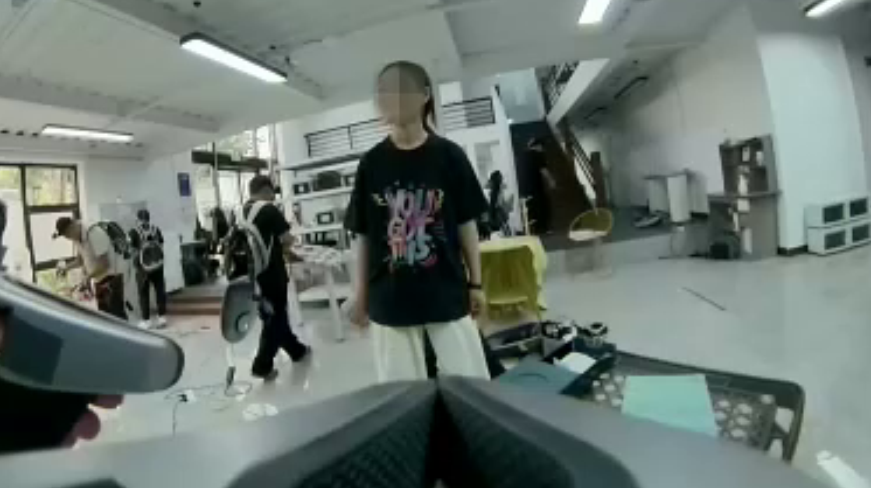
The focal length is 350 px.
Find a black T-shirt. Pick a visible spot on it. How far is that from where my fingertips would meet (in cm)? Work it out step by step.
Where the fingertips would meet: at (414, 370), depth ≈ 10.7 cm
Black T-shirt: at (421, 225), depth ≈ 117.8 cm
Forward = object depth - fingertip depth = 117.8 - 10.7 = 107.1 cm
Right of the fingertips ≈ -4.2 cm
Down from the fingertips ≈ 1.7 cm
Total distance = √(forward² + right² + down²) = √(107.1² + (-4.2)² + 1.7²) = 107.2 cm
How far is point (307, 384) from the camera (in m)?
2.243
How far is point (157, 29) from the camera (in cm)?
210.2
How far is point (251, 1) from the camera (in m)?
2.440
